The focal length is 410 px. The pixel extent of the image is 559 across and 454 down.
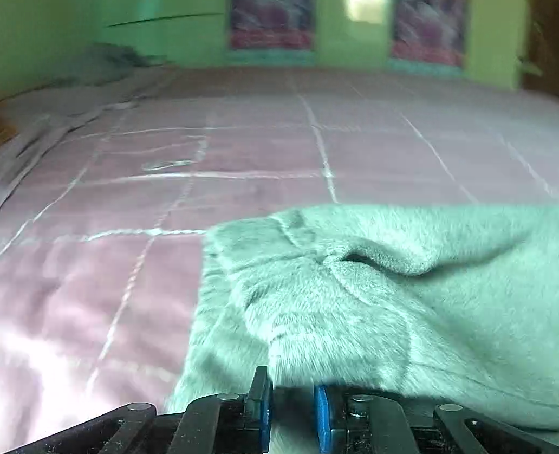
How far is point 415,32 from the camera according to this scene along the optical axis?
1735mm

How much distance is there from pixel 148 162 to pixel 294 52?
4.976 feet

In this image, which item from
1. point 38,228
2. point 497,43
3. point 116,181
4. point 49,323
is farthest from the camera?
point 497,43

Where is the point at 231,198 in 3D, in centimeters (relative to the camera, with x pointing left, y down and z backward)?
(4.6, -2.8, -38.8)

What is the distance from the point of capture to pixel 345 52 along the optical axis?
1.79 metres

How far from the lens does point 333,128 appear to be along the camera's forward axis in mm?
562

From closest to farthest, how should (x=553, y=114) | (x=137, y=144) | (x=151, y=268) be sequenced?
(x=151, y=268) < (x=137, y=144) < (x=553, y=114)

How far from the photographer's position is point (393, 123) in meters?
0.59

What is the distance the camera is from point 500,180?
44.4 cm

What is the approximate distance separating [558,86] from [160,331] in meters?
3.08

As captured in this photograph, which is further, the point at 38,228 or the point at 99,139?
the point at 99,139

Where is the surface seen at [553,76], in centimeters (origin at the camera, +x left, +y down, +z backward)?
(-187.6, -113.4, -221.5)

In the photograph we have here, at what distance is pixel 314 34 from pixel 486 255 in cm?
178.7

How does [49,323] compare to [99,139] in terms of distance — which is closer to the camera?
[49,323]

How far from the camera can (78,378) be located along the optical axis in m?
0.18

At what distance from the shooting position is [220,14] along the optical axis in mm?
1675

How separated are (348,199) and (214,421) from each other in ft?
1.04

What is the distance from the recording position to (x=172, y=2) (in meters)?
1.62

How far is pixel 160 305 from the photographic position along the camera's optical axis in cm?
23.7

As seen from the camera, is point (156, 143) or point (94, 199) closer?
point (94, 199)

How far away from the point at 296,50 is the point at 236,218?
1.65 m

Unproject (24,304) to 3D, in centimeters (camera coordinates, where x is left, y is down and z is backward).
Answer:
(17.8, 4.7, -23.7)

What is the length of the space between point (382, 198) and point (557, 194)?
0.25 m
